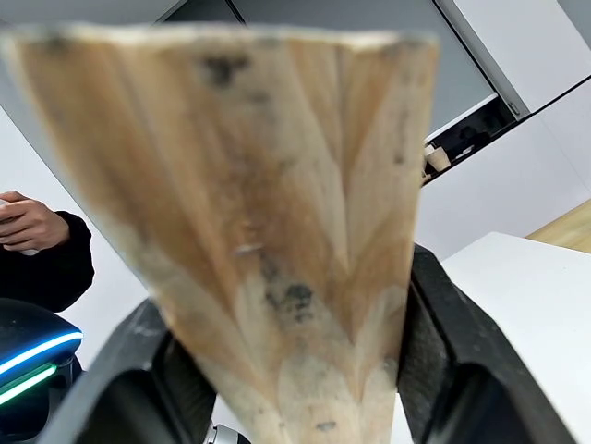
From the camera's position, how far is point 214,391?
6.6cm

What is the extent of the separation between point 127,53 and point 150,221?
0.024 m

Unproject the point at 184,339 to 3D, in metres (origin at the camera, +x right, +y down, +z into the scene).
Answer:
(-0.024, 0.022, 0.057)

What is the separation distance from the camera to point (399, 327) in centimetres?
6.1

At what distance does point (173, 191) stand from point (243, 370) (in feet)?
0.131

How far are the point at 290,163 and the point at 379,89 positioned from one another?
0.057 ft

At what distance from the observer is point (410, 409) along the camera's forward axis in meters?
0.063

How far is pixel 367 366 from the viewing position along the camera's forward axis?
63mm

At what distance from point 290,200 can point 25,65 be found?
40 millimetres

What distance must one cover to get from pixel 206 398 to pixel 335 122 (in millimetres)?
64

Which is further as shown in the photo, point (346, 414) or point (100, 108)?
point (346, 414)

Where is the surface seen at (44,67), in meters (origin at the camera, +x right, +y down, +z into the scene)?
(-0.034, -0.022, 0.037)

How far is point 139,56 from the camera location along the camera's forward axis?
1.48 inches

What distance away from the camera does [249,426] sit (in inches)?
2.84

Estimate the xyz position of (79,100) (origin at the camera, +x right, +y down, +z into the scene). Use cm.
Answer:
(-3.1, -1.8, 3.9)

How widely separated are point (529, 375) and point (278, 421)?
55 mm

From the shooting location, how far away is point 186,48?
0.037m

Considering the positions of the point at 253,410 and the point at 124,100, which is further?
the point at 253,410

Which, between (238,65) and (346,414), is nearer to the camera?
(238,65)

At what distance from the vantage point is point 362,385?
0.215 feet

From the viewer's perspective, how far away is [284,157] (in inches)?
1.77
